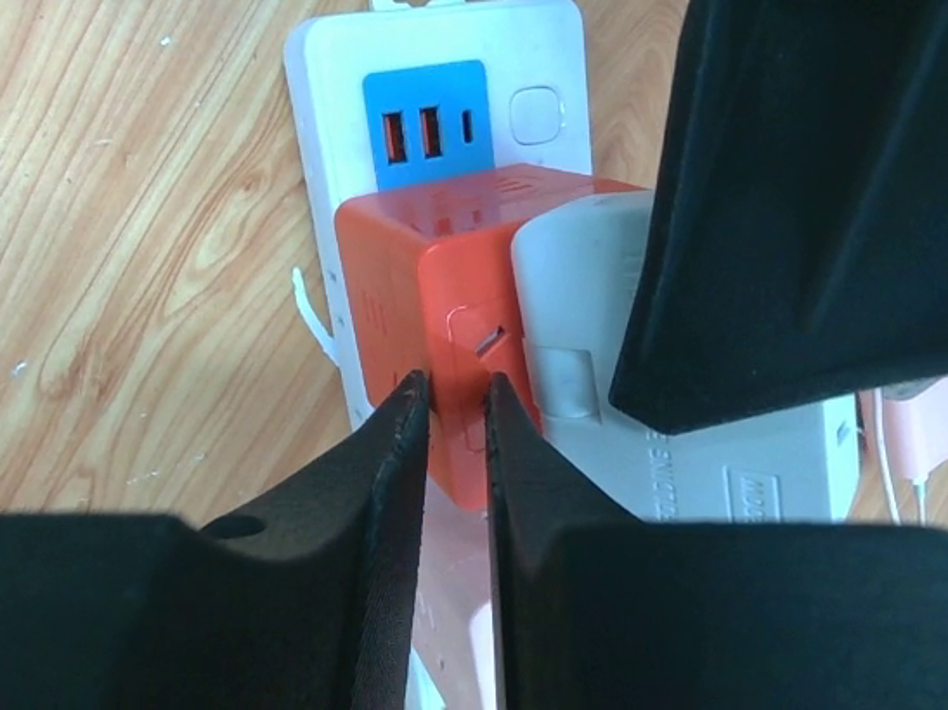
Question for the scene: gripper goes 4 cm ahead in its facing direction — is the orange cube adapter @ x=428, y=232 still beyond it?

no

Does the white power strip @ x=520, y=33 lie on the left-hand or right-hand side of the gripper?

right

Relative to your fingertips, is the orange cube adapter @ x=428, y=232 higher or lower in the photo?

higher

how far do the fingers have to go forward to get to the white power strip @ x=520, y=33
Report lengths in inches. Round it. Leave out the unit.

4

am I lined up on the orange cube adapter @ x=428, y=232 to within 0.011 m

no

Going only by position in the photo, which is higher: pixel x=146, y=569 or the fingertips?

the fingertips

